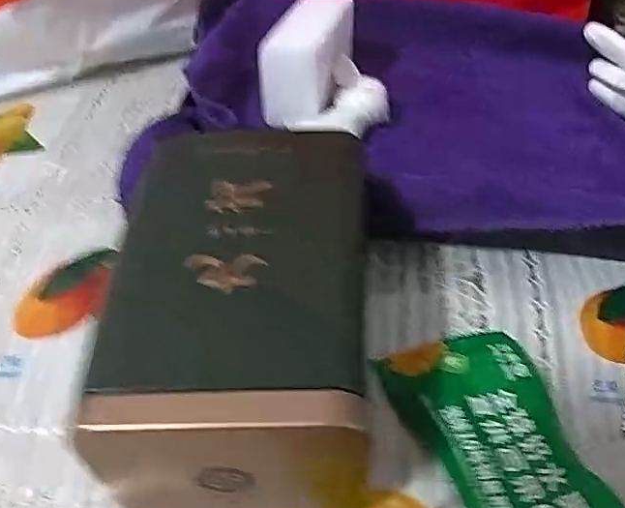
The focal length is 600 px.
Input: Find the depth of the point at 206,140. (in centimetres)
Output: I'd say 21.2 centimetres.
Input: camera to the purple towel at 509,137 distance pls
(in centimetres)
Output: Roughly 31.3 centimetres.
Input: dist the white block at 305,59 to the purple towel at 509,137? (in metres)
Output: Approximately 0.118 metres.
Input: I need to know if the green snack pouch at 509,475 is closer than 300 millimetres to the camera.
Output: Yes.
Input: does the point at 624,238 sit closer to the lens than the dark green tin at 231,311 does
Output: No.
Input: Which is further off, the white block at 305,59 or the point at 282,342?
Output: Probably the white block at 305,59.
